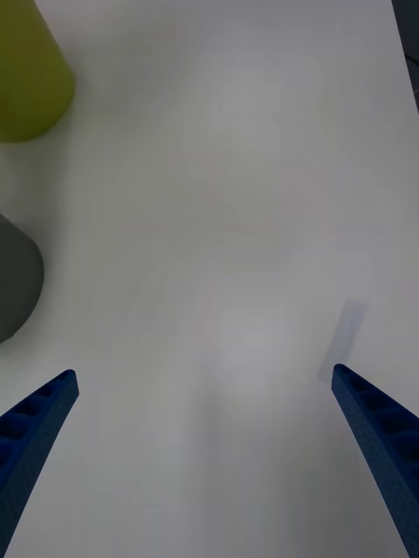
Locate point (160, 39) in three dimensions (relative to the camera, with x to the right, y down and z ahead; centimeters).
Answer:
(-7.0, -35.2, 49.5)

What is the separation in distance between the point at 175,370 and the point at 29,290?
19.4 cm

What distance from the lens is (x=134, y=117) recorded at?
46.1 cm

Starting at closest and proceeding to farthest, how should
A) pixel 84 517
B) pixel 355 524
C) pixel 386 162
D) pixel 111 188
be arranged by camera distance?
1. pixel 355 524
2. pixel 84 517
3. pixel 386 162
4. pixel 111 188

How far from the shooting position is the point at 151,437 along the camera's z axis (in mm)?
331

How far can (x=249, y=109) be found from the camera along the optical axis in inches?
16.90

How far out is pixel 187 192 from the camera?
0.409 m

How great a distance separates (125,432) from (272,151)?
1.144 ft

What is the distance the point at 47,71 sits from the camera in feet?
1.422

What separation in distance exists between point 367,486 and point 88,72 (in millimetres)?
610

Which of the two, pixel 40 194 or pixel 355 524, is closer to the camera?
pixel 355 524

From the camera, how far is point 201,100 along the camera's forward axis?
44.8cm

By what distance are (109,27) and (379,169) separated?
0.455 m

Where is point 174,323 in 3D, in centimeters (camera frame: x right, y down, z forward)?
(-3.6, 4.5, 36.2)

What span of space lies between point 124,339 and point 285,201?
0.233 m

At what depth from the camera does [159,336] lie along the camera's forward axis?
0.362 meters

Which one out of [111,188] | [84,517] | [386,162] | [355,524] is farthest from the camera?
[111,188]

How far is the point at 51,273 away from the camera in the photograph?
416 mm

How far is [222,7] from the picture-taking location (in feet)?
1.605

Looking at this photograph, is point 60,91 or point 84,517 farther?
point 60,91

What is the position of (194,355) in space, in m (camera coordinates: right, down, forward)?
(-0.014, 0.075, 0.348)

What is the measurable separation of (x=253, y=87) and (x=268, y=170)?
128mm

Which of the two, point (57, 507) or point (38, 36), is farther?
point (38, 36)
